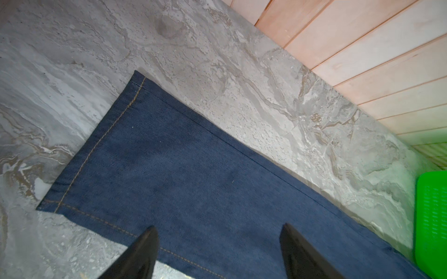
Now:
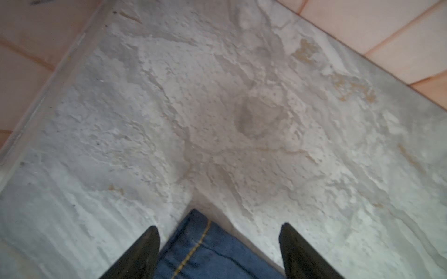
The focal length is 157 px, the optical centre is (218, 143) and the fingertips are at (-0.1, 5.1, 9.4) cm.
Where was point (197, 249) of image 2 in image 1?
[140, 91]
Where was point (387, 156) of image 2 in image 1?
[239, 52]
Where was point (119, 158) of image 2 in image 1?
[77, 44]
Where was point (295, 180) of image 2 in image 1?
[194, 62]
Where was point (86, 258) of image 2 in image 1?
[59, 107]
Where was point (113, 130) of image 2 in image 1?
[69, 26]
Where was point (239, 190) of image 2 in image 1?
[162, 67]
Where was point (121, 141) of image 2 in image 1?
[77, 33]
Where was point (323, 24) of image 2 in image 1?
out of view
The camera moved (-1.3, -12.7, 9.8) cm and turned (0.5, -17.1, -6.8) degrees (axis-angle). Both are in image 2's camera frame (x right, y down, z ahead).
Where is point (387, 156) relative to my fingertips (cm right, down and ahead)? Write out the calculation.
In image 1: (239, 52)
Lens distortion: small, but non-square pixels can throw off triangulation
Estimated depth ≈ 11.9 cm
Right of the camera ≈ 12.8 cm
Down from the camera ≈ 0.8 cm
Offset = (right, down, depth) - fingertips = (12.8, 0.8, 11.9) - (-0.1, 5.1, 9.4) = (12.9, -4.3, 2.5) cm
If I closed now, would that point be between the fingertips? no
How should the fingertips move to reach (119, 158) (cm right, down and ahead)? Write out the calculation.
In image 1: (77, 44)
Lens distortion: small, but non-square pixels can throw off triangulation
Estimated depth ≈ 11.5 cm
Right of the camera = (x - centre x) · depth / focal length = (119 - 218) · 11.5 / 157 = -7.3 cm
Down from the camera = (y - centre y) · depth / focal length = (158 - 143) · 11.5 / 157 = 1.1 cm
Offset = (right, down, depth) - fingertips = (-7.3, 1.1, 11.5) - (-0.1, 5.1, 9.4) = (-7.2, -4.0, 2.1) cm
If I closed now, would that point be between the fingertips? no
